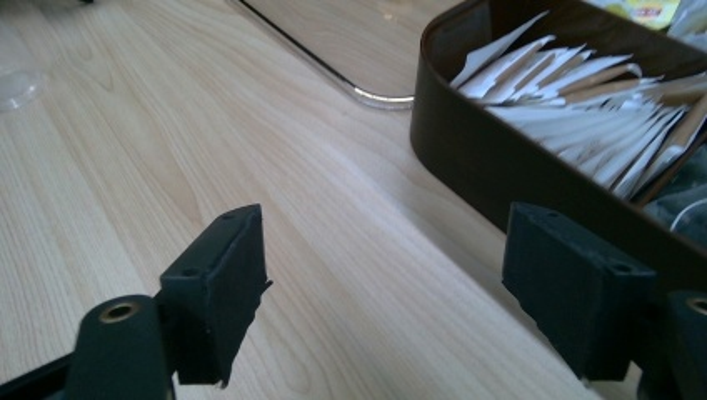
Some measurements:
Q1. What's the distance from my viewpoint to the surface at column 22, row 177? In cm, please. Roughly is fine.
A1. About 22 centimeters

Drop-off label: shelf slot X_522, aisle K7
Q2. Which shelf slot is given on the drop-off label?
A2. X_522

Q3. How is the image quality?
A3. The picture is somewhat soft and grainy, with dim, uneven light.

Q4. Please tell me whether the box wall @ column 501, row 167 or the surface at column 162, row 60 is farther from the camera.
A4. The surface at column 162, row 60

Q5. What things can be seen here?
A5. Gripper jaws, wooden surface, dark box, paper packets

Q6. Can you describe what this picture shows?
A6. Two black gripper jaws are over a light wood-grain surface, next to a dark brown box filled with white and brown paper packets.

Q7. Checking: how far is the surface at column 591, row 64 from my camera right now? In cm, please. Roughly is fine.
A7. About 21 centimeters

